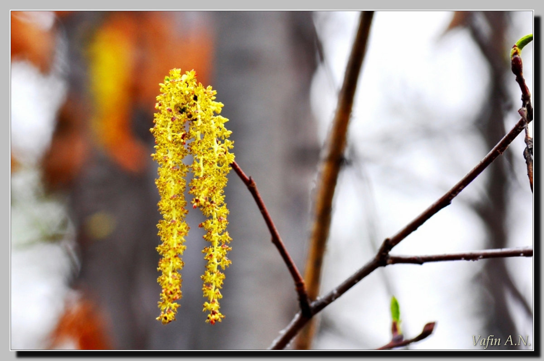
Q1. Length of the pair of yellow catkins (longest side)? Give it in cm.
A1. It's 6.0 centimeters long.

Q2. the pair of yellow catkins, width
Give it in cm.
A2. Best guess: 1.6 centimeters.

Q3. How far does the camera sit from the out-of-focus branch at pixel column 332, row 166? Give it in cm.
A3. Close to 21.8 centimeters.

